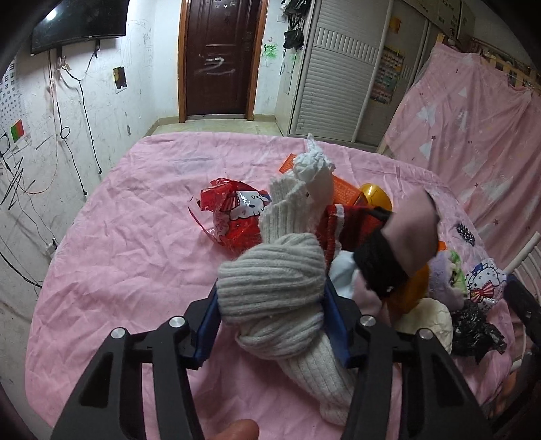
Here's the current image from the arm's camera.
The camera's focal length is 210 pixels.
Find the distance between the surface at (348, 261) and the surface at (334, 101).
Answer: ~206.4 cm
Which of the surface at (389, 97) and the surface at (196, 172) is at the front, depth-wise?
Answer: Going with the surface at (196, 172).
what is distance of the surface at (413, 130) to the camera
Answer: Depth: 115.6 cm.
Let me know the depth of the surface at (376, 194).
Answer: The surface at (376, 194) sits about 17.1 cm away.
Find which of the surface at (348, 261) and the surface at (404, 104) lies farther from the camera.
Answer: Looks like the surface at (404, 104).
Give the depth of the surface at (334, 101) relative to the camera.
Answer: Around 165.5 cm.
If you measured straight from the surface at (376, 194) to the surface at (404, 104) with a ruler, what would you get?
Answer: The distance is about 169.0 cm.
